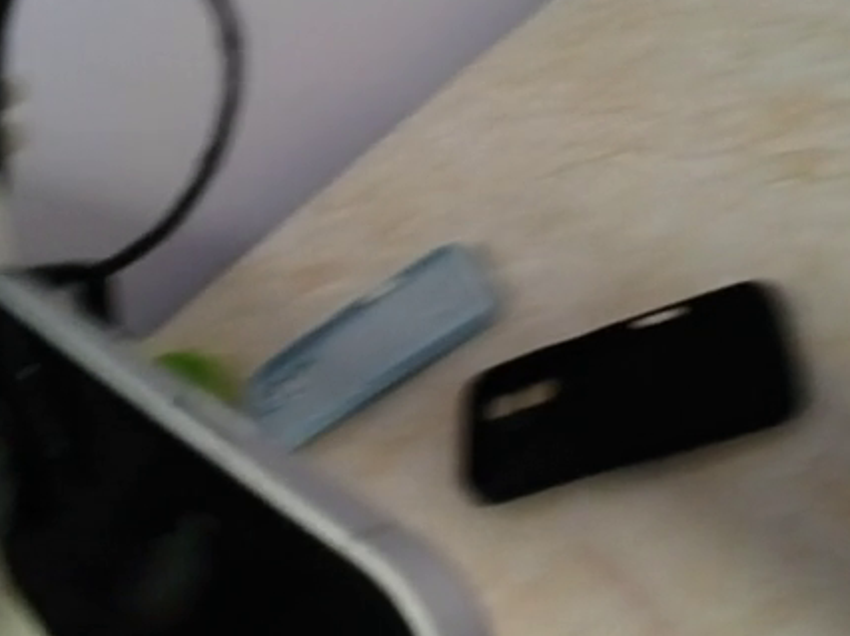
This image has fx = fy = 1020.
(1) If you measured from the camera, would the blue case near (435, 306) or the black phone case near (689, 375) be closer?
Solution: black phone case
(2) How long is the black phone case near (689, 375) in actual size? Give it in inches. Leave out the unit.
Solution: 5.9
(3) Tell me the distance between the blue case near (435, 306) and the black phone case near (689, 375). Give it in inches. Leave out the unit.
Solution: 6.8
